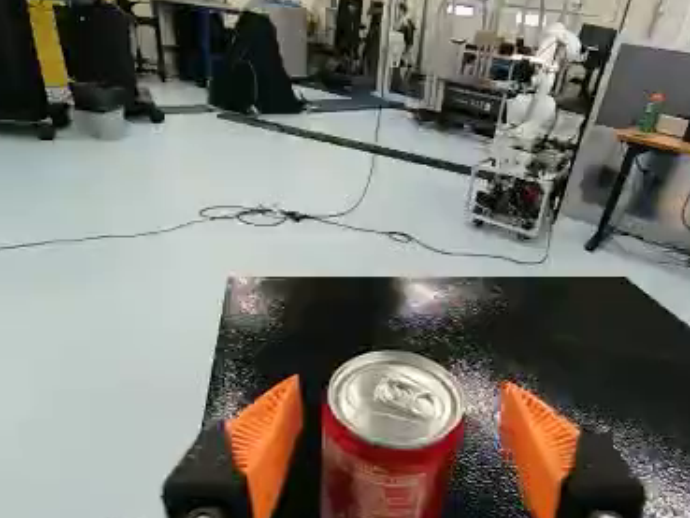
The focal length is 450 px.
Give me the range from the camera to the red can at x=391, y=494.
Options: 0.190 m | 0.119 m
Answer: 0.190 m
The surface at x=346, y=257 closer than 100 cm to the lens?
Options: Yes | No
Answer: No
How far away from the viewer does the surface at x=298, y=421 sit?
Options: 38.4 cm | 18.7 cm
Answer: 18.7 cm
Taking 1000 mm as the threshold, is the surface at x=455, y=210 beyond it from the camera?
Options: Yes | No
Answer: Yes
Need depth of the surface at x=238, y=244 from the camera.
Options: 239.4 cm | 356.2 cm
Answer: 239.4 cm
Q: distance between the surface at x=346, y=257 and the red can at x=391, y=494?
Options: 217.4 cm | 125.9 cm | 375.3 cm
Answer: 217.4 cm
